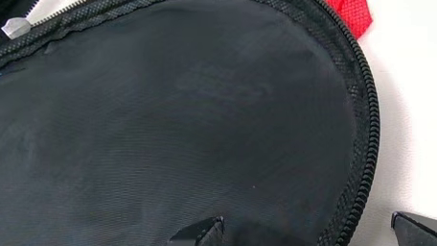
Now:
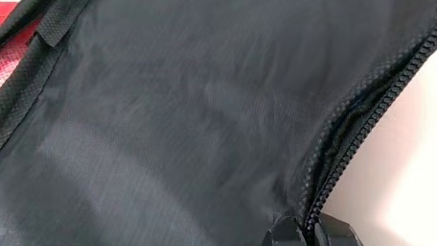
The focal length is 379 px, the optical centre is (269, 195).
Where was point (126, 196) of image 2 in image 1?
out of view
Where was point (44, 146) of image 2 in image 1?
out of view
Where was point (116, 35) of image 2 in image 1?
out of view
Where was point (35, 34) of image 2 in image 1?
out of view
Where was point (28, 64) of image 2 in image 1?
out of view
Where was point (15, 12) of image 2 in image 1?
out of view
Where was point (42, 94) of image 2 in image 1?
out of view
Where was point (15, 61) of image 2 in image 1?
out of view
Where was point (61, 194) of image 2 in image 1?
out of view
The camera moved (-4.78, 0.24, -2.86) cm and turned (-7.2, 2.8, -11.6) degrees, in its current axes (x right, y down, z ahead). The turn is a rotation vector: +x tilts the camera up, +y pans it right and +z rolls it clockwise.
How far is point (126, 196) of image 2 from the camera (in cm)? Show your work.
Same point in image 1: out of view, so can't triangulate
Estimated depth ≈ 11.3 cm
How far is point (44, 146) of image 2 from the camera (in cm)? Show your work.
Same point in image 1: out of view, so can't triangulate
Estimated depth ≈ 12.9 cm
